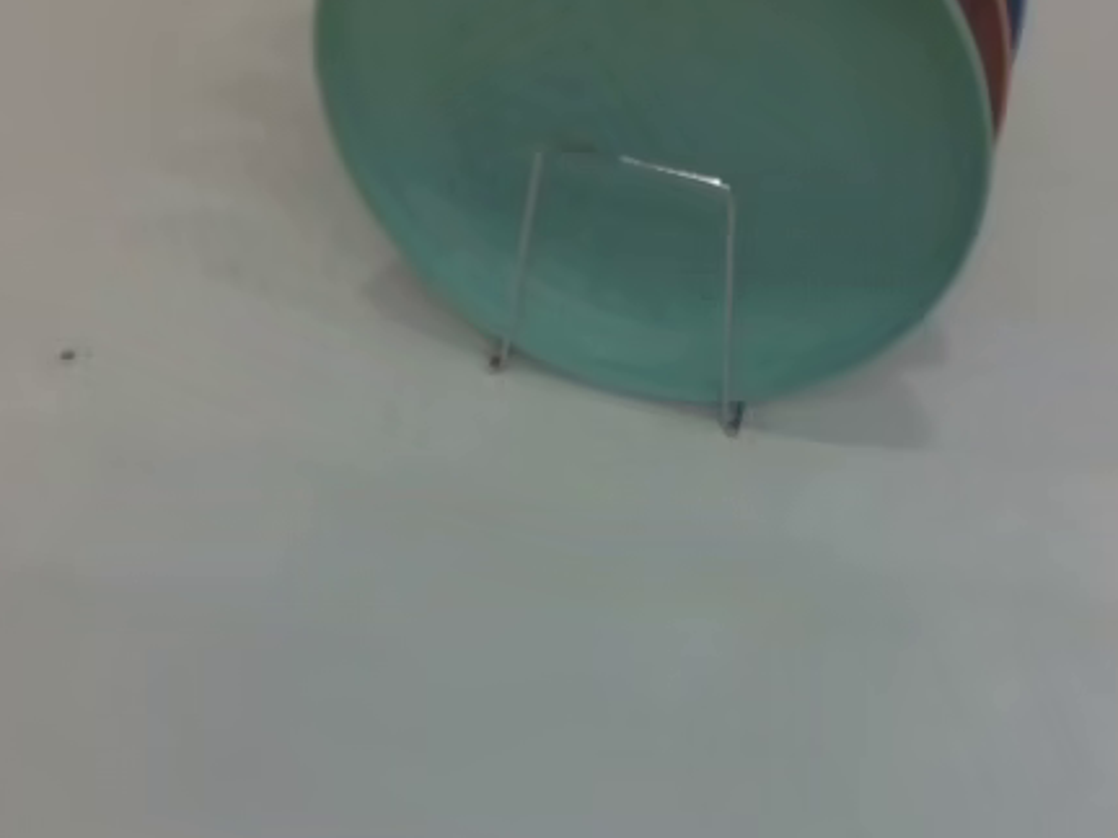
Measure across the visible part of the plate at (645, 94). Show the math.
Real size: about 20.3 cm
Opposite edges: (371, 210), (982, 210)
Size in pixels = 982 - 371 = 611 px
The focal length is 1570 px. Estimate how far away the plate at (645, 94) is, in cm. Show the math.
Depth = focal length * real size / size in pixels = 1570 * 20.3 / 611 = 52.2 cm
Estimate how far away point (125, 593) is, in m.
0.49
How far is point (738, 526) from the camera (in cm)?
51.6
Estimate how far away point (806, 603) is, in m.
0.50
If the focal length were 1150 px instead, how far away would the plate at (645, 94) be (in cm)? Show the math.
Depth = focal length * real size / size in pixels = 1150 * 20.3 / 611 = 38.2 cm
